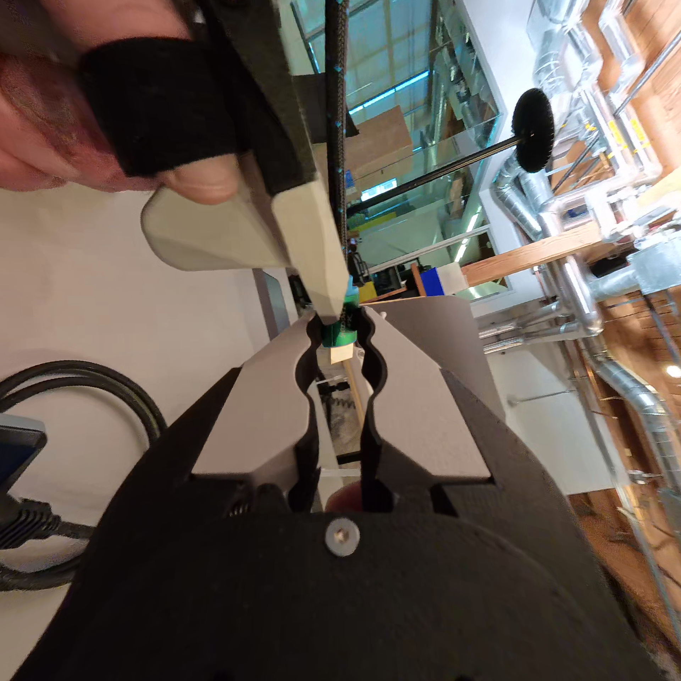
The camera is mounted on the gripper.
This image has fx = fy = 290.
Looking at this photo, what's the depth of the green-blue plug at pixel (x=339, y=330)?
~13.2 cm
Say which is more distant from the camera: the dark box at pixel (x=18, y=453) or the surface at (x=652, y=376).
The surface at (x=652, y=376)
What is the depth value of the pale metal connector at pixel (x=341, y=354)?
~14.5 cm
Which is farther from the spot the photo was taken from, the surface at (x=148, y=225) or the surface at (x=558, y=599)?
The surface at (x=148, y=225)
